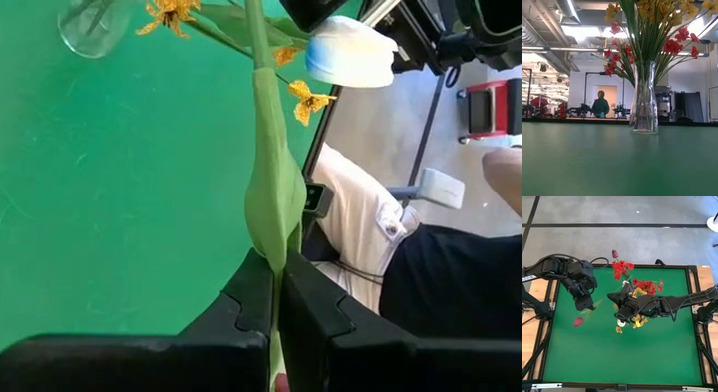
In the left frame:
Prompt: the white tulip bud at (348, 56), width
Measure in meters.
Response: 0.031 meters

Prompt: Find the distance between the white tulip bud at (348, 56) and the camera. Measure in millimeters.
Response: 172 millimeters

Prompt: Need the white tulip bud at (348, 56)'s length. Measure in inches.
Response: 1.7 inches

